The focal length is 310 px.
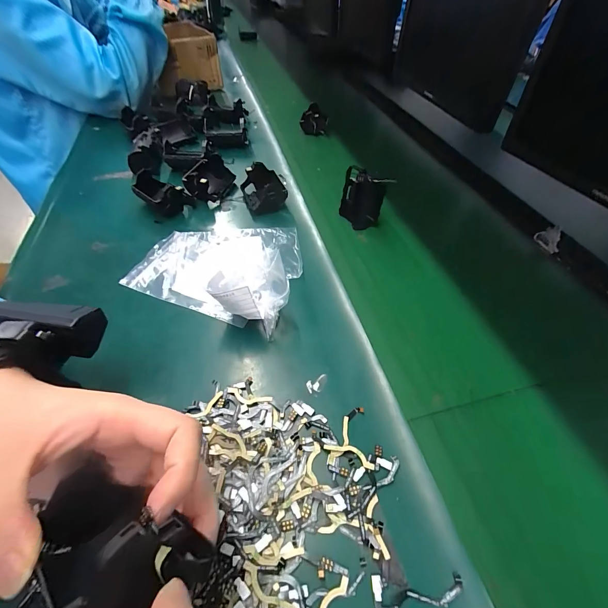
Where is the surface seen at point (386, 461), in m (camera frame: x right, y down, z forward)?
(0.060, 0.113, 0.226)

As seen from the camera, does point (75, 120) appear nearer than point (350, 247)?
No

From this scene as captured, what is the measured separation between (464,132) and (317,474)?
870 millimetres

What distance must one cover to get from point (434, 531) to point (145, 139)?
0.599 m

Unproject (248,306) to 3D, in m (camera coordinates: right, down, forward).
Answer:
(-0.048, 0.002, 0.272)

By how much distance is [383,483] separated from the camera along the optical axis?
0.715 feet

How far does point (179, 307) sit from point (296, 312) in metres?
0.119

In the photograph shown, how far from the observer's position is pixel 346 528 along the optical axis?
0.201 meters

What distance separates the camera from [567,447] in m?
0.259

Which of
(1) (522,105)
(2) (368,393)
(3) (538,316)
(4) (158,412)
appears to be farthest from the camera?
(1) (522,105)

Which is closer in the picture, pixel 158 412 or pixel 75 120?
pixel 158 412

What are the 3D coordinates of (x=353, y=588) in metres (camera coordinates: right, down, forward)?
(0.029, 0.166, 0.183)

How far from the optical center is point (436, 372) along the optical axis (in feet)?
0.946

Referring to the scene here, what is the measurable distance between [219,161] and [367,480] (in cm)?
45.7

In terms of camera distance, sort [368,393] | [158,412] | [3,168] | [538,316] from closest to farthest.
[158,412]
[368,393]
[538,316]
[3,168]

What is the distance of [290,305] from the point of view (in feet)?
1.085

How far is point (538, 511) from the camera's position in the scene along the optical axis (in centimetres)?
23.2

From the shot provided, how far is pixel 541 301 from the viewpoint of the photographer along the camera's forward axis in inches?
17.70

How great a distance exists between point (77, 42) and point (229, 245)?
55.3 cm

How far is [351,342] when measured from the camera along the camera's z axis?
0.283 metres

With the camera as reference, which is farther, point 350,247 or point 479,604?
point 350,247

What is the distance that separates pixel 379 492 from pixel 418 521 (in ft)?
0.092

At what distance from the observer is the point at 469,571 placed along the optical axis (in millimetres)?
188
